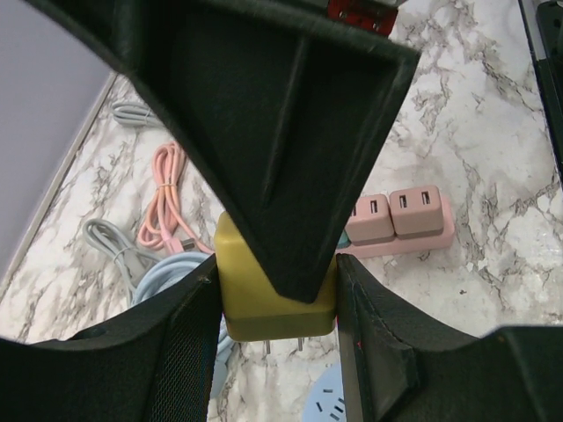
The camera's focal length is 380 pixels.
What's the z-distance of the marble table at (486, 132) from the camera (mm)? The camera is 394 mm from the marble table at (486, 132).
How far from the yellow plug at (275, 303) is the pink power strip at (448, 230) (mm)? Best guess: 249 mm.
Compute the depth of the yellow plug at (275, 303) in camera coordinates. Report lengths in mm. Close to 130 mm.
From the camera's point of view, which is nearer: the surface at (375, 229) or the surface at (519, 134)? The nearer one is the surface at (375, 229).
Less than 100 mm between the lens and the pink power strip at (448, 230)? Nope.
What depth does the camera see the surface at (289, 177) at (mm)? Looks like 102 mm.
